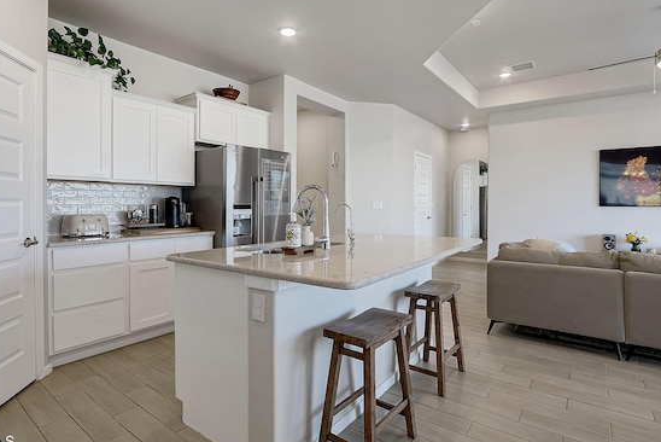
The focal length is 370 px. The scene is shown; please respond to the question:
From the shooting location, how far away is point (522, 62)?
4.70m

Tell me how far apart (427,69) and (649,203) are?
360cm

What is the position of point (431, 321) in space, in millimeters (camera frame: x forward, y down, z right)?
(2980, 790, 790)

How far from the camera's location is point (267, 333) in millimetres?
1589

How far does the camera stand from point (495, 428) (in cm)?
206

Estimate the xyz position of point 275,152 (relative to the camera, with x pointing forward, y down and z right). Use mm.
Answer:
(4154, -782, -631)

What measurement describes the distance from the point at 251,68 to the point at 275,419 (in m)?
3.64

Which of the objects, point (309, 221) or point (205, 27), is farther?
point (205, 27)

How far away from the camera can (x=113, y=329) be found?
2934mm

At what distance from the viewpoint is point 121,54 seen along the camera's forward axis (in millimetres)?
3440

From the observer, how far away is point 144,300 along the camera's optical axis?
3128 millimetres

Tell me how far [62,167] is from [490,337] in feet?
12.7

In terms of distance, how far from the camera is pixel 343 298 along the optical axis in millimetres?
2042

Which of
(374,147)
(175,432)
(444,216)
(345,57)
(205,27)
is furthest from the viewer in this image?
(444,216)

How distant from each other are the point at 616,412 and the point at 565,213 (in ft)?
13.2

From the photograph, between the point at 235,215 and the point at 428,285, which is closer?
the point at 428,285

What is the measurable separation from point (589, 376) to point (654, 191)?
375cm

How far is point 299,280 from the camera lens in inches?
56.2

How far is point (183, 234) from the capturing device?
3.37 metres

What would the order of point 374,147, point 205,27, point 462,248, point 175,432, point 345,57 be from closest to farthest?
1. point 175,432
2. point 462,248
3. point 205,27
4. point 345,57
5. point 374,147

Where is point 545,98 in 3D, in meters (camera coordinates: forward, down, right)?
(5.39, -1.78, 3.10)

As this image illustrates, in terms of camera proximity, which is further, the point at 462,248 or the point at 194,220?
the point at 194,220

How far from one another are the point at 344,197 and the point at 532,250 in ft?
9.11
